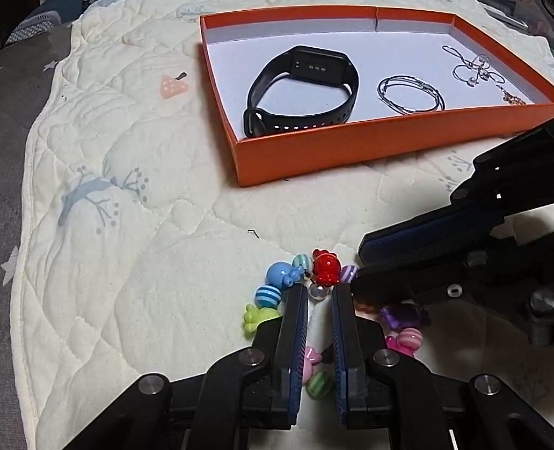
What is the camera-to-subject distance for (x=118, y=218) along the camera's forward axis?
15.4cm

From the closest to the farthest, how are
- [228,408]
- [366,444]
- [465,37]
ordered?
1. [228,408]
2. [366,444]
3. [465,37]

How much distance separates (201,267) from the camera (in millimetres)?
143

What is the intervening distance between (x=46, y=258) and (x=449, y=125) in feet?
0.797

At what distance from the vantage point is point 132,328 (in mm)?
123

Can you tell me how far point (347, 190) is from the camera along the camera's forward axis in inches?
6.94

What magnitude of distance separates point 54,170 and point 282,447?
192 mm

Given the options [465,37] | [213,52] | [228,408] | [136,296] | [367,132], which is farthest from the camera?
[465,37]

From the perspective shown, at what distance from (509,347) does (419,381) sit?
3.59 inches

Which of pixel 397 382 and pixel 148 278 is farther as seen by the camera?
pixel 148 278

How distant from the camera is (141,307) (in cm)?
12.9

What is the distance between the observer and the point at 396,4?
0.368 metres

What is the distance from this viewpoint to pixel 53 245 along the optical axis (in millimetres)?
140

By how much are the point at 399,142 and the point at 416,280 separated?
0.101m

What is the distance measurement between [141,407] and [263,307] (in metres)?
0.073

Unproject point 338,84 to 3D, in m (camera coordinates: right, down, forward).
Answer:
(0.045, -0.108, 0.235)

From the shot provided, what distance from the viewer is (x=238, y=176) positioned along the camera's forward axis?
0.172 metres

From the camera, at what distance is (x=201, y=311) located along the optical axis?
0.427ft

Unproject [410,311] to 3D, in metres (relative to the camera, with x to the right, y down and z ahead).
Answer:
(0.055, 0.037, 0.127)

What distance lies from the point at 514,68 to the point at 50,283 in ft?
1.431

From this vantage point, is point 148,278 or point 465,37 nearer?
point 148,278

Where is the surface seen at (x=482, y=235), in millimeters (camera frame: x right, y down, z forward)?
(69, 4, 96)

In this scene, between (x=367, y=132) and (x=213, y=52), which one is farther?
(x=213, y=52)
